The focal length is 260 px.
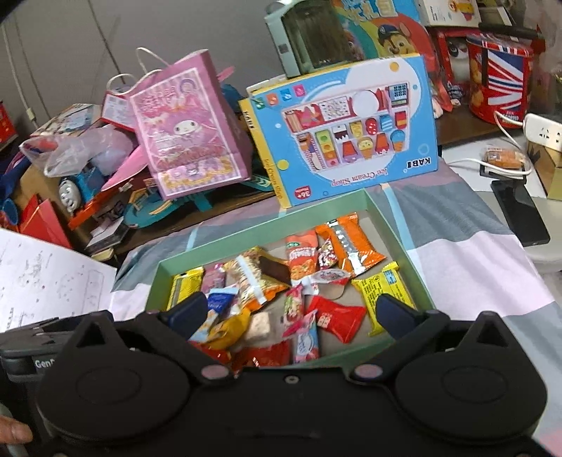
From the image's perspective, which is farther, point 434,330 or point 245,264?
point 245,264

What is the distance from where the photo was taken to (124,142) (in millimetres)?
654

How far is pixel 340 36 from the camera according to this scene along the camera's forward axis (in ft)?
1.942

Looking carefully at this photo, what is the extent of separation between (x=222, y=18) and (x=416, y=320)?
983mm

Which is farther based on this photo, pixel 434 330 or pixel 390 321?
pixel 390 321

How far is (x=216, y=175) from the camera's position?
0.505 metres

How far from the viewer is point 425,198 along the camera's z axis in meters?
0.393

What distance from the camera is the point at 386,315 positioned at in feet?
0.369

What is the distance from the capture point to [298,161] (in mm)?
465

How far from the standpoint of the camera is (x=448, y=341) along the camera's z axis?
0.073m

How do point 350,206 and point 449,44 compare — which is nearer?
point 350,206

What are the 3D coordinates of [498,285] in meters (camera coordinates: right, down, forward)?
(0.254, 0.066, 0.239)

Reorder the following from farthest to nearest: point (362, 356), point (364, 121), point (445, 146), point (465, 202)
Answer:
point (445, 146)
point (364, 121)
point (465, 202)
point (362, 356)

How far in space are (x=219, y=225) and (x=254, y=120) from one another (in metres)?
0.244

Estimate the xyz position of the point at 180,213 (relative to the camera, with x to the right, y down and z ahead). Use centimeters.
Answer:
(-29.5, -5.0, 64.9)

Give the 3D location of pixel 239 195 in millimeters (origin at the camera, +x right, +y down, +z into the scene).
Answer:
(-119, -83, 592)

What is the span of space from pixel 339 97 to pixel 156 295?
1.483 feet

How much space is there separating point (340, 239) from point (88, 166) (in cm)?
72.7

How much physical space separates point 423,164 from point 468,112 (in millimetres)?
335

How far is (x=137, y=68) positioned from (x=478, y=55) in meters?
1.081

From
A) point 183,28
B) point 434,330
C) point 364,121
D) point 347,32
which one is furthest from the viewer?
point 183,28

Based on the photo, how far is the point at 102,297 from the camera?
52.2cm

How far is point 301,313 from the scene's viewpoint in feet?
0.977
